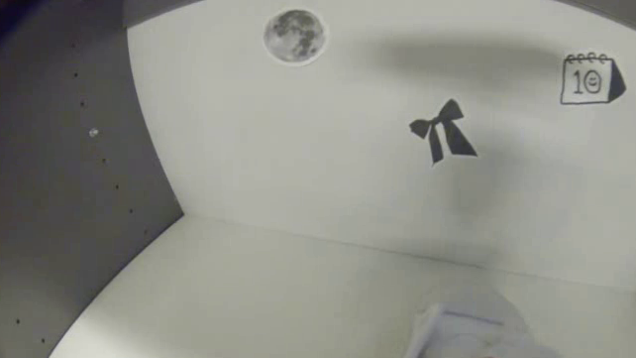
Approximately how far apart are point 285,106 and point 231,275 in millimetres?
154

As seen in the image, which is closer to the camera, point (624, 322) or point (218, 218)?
point (624, 322)

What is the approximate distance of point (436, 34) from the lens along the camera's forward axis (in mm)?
147

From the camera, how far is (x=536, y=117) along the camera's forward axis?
147mm

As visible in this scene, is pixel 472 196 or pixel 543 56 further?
pixel 472 196

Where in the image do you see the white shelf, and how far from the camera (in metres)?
(239, 325), 0.196 metres

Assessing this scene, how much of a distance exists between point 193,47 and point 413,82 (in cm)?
15.8

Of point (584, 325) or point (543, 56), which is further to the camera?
point (584, 325)

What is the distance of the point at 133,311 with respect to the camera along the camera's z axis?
0.211 metres

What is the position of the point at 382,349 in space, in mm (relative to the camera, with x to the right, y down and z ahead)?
(37, 120, 169)

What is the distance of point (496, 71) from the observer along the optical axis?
144 millimetres

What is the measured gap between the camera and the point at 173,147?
0.272 m

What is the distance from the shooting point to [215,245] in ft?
0.943

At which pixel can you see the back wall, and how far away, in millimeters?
[447,132], 177 millimeters

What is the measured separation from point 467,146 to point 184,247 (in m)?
0.264

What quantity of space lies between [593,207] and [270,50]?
244 millimetres

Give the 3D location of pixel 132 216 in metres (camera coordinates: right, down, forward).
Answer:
(-0.177, 0.026, 0.261)

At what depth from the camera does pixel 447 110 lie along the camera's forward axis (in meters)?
0.170

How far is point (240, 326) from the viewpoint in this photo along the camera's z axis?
19.5 cm
